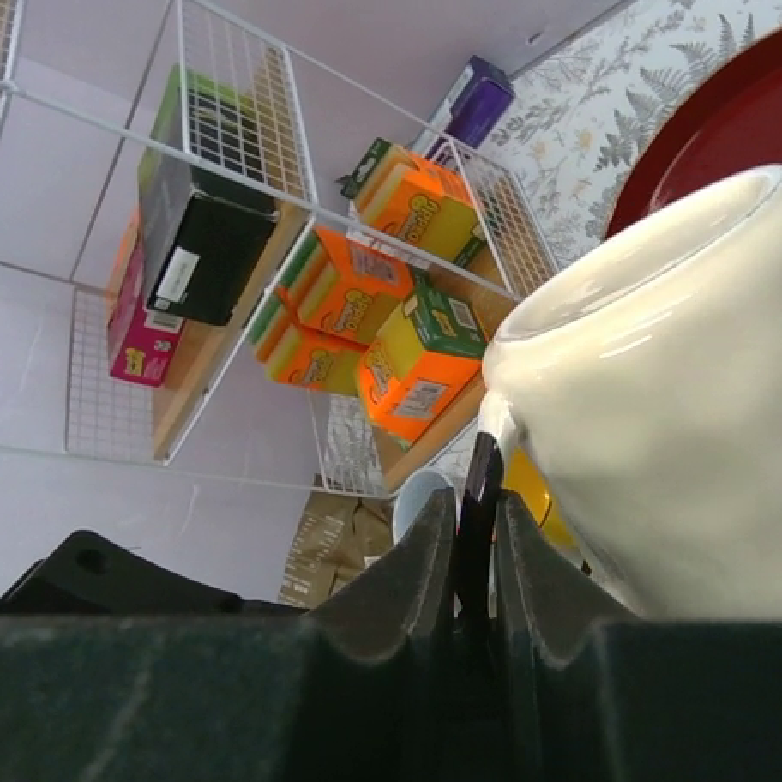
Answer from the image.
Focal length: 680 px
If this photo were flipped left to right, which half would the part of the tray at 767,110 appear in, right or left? left
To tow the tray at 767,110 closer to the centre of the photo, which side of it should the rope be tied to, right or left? left
